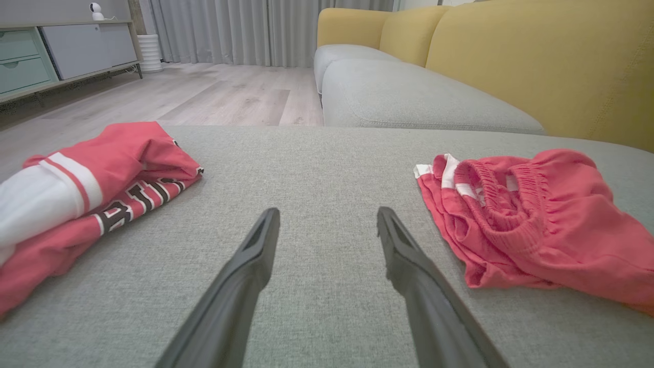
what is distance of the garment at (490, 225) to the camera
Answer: 0.181 m
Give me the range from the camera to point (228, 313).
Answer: 0.061 m
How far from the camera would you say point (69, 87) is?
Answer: 1.936 m
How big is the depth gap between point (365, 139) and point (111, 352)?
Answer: 0.233 m
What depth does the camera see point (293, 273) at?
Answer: 0.174 m
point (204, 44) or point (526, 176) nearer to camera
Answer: point (526, 176)
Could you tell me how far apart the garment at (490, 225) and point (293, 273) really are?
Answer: 0.147 m
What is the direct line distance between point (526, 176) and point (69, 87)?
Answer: 3.006 m
